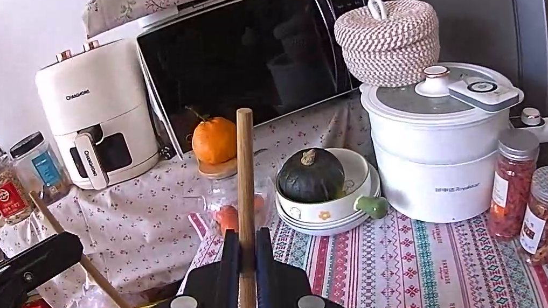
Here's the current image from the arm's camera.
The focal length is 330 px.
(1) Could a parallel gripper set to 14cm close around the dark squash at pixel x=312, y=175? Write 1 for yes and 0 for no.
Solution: 1
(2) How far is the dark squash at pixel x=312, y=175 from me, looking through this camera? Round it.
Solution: 48cm
